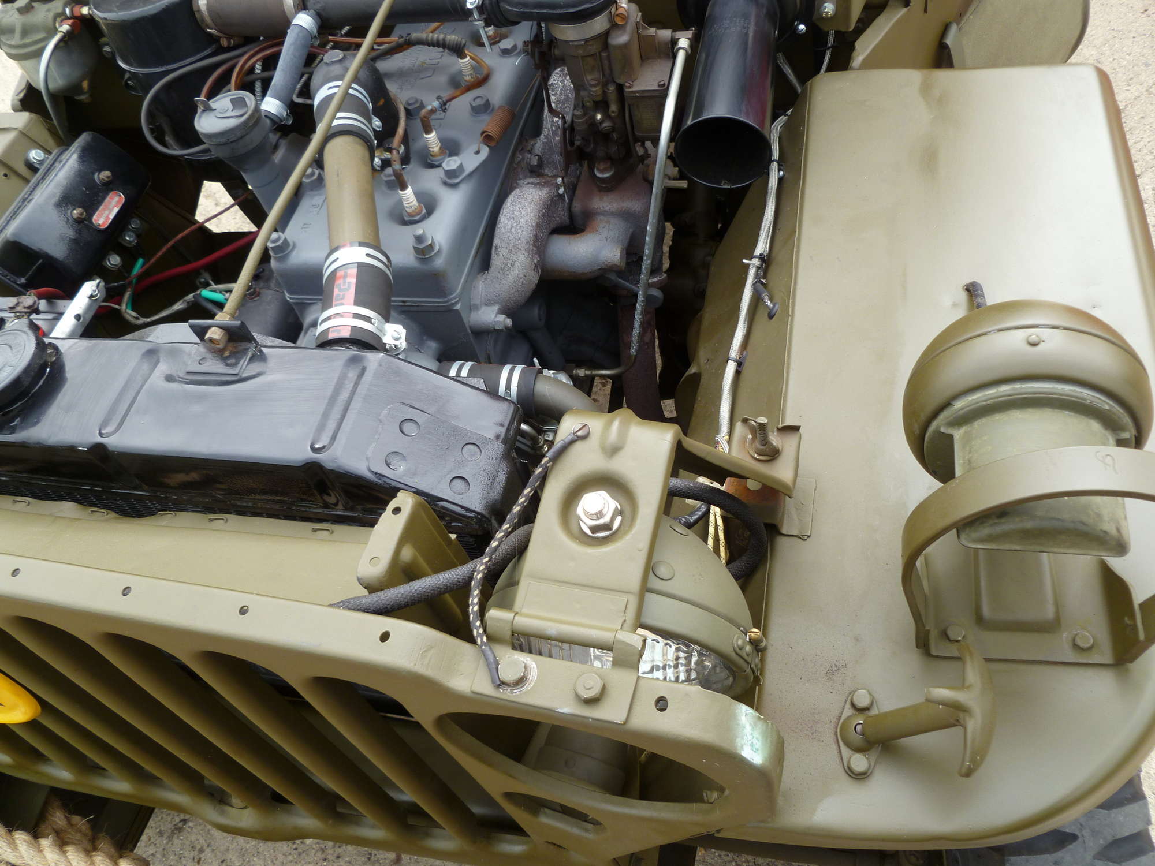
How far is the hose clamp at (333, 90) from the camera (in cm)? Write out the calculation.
Edge pixels: (312, 100), (370, 100)
Real span ≈ 5.1 cm
Apparent span = 370 - 312 = 58 px
Focal length ≈ 930 px
Depth = focal length × real span / apparent span = 930 × 5.1 / 58 = 81.8 cm
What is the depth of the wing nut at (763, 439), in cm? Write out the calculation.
Edge pixels: (761, 417), (761, 461)
Real span ≈ 2.6 cm
Apparent span = 461 - 417 = 44 px
Depth = focal length × real span / apparent span = 930 × 2.6 / 44 = 55.0 cm
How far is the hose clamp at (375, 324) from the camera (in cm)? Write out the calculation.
Edge pixels: (319, 318), (406, 336)
Real span ≈ 6.1 cm
Apparent span = √((406 - 319)² + (336 - 318)²) = 89 px
Depth = focal length × real span / apparent span = 930 × 6.1 / 89 = 63.7 cm
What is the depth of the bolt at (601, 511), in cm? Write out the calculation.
Edge pixels: (598, 490), (598, 538)
Real span ≈ 2.5 cm
Apparent span = 538 - 490 = 48 px
Depth = focal length × real span / apparent span = 930 × 2.5 / 48 = 48.4 cm
